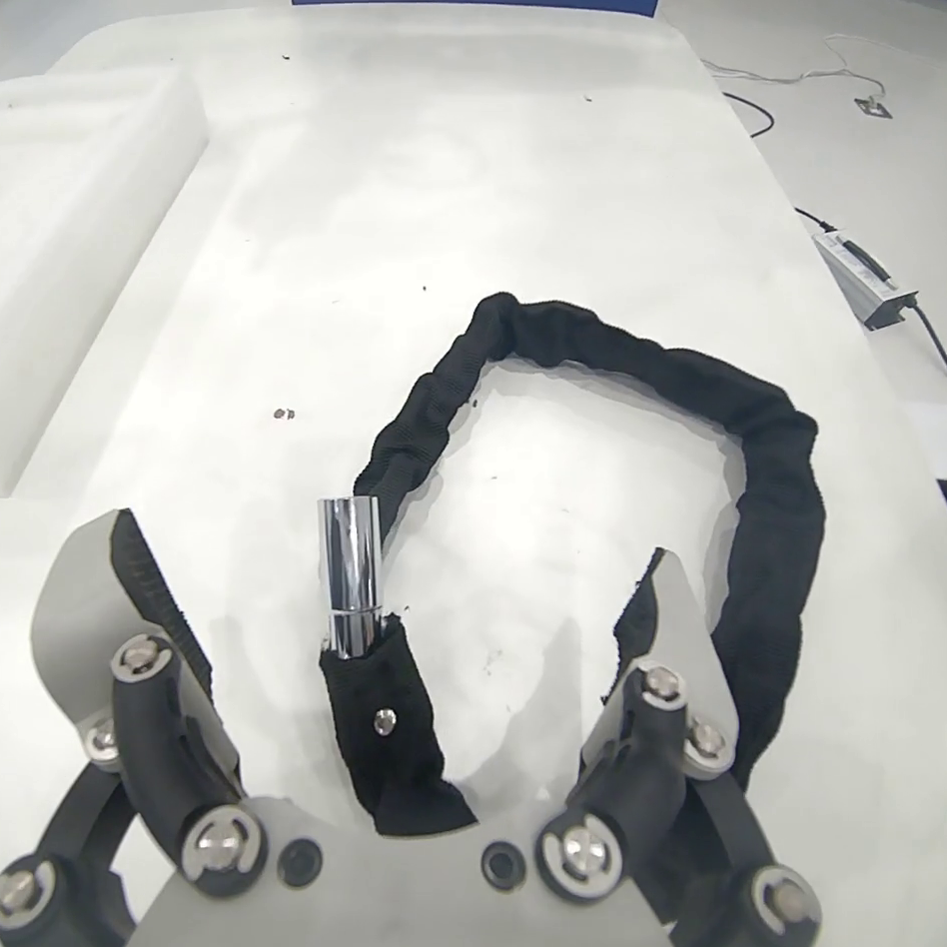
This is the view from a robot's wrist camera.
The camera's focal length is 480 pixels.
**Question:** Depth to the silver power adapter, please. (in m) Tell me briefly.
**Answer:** Somewhere near 1.031 m.

